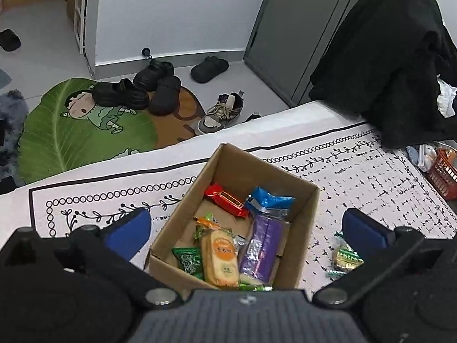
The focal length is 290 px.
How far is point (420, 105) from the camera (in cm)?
66.0
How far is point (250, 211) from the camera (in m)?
0.426
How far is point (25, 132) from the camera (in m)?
0.889
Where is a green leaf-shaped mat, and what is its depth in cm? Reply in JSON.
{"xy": [84, 130], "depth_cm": 101.5}
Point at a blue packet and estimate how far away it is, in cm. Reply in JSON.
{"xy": [269, 198], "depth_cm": 41.3}
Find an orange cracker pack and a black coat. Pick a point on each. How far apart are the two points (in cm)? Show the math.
Orange cracker pack: at (219, 257), depth ≈ 32.1 cm
Black coat: at (396, 71), depth ≈ 60.2 cm
Difference in the image plane ≈ 47.9 cm
Depth difference = 60.2 − 32.1 = 28.1 cm
Total distance = √(difference in the image plane² + depth difference²) = √(47.9² + 28.1²) = 55.5 cm
